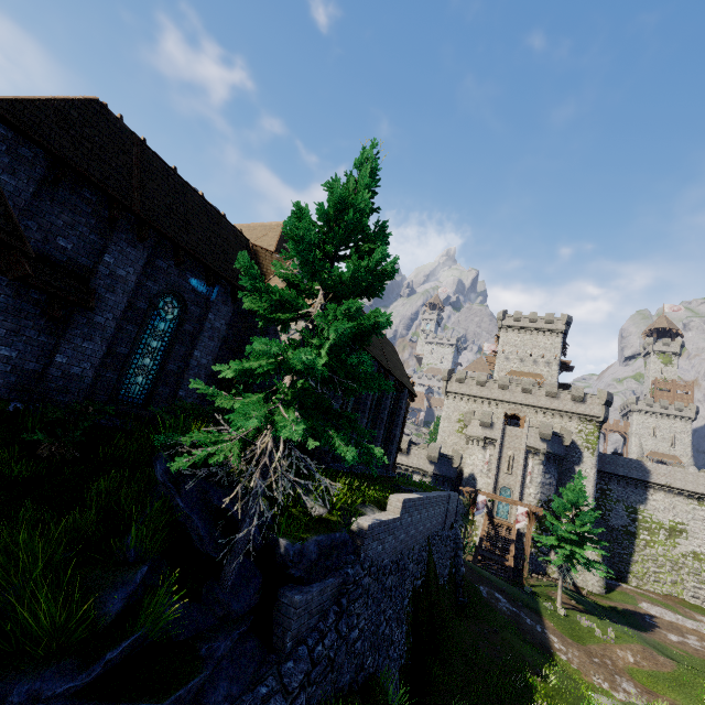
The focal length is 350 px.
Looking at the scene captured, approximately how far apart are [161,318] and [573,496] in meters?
35.0

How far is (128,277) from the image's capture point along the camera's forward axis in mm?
10406

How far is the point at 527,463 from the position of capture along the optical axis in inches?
1724

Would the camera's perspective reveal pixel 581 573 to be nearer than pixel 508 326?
Yes

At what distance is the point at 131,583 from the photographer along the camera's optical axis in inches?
199

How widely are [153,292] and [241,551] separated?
337 inches

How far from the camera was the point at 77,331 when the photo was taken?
9.41m

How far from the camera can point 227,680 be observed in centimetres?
566

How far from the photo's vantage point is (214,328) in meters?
13.4

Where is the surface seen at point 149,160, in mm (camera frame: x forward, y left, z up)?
(11836, 6824, 6454)

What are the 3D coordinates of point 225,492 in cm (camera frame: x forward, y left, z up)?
(698, 252, -278)

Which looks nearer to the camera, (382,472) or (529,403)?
(382,472)

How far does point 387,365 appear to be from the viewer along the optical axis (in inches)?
836

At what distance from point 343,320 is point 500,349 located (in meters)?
63.0

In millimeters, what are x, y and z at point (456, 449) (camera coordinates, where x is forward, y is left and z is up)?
(46156, -13631, -12765)

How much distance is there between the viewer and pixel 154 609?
5188mm

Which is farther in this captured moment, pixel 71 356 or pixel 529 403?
pixel 529 403

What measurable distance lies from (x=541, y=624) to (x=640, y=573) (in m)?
32.0

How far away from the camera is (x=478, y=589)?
2467 cm

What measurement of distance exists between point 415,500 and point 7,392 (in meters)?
13.1

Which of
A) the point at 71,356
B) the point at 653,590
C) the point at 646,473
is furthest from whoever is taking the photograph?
the point at 646,473

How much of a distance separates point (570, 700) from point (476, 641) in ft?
13.5

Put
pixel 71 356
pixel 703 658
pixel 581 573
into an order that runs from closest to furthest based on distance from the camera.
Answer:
pixel 71 356 < pixel 703 658 < pixel 581 573
